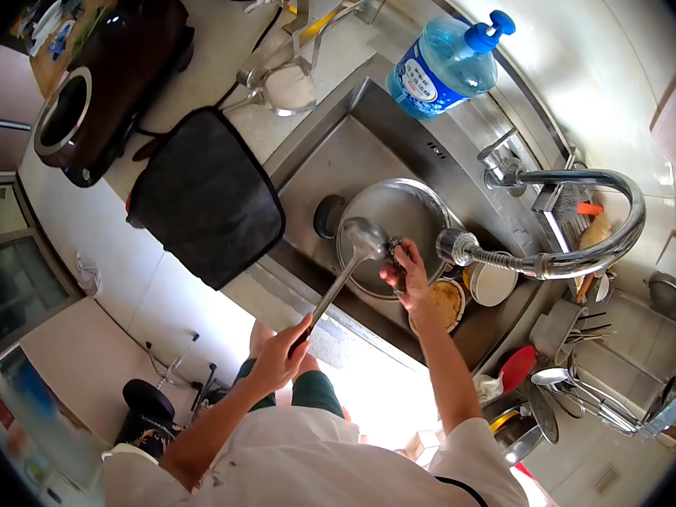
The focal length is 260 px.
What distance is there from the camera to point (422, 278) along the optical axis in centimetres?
45.0

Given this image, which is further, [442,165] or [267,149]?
[442,165]

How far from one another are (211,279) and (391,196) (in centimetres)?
43.4

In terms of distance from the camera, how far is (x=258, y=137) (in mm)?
380

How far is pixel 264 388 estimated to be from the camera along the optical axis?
351mm

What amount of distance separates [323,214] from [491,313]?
65.3 centimetres

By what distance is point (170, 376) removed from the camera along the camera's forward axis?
104.3cm

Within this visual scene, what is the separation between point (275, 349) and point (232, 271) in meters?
0.149

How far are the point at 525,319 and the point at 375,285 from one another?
0.424m

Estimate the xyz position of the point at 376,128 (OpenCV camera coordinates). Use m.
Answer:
(0.086, -0.284, 0.535)

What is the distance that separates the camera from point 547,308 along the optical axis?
21.12 inches

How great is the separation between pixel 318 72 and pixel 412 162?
1.027ft

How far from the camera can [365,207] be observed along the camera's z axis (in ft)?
2.003

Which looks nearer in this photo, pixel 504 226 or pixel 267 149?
pixel 267 149

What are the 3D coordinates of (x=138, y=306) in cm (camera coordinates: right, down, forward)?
(-117.4, 32.0, 117.0)

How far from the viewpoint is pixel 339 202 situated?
0.482 m

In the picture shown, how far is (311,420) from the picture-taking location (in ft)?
1.525

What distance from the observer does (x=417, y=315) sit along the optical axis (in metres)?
0.450

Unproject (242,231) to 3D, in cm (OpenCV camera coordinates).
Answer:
(-15.6, -3.6, 40.2)

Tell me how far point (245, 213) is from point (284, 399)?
1.911 ft
